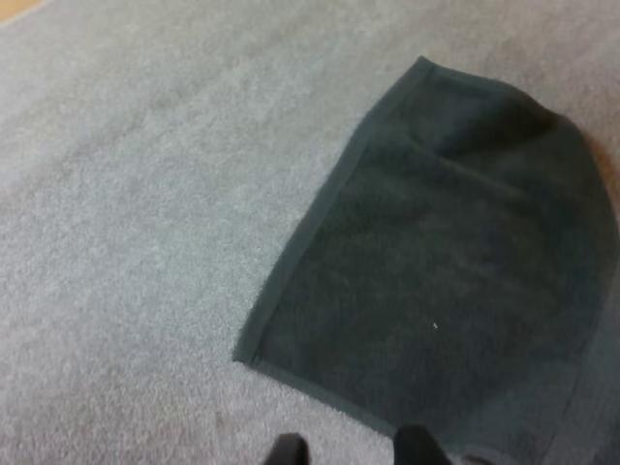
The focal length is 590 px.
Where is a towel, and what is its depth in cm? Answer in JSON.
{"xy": [455, 263], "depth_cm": 37.2}
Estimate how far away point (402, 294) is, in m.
0.36
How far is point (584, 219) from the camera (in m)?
0.38
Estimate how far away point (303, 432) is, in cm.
33.0
